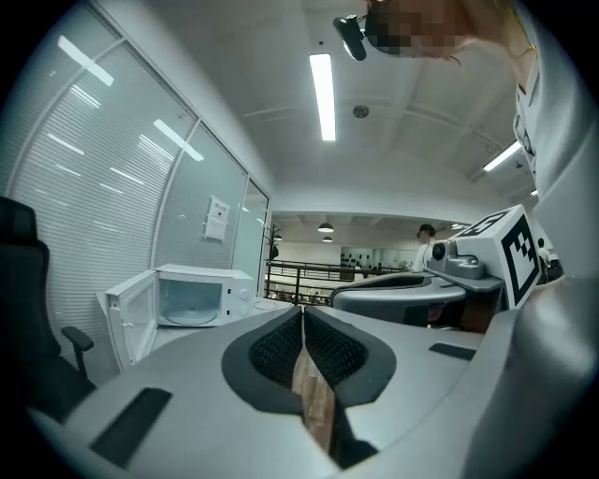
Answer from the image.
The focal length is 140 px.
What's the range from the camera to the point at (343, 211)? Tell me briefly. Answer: Estimated at 2.68 metres.
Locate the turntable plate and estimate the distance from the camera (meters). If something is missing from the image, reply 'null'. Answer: (189, 317), 0.51 metres
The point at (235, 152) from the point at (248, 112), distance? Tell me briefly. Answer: 0.64 metres
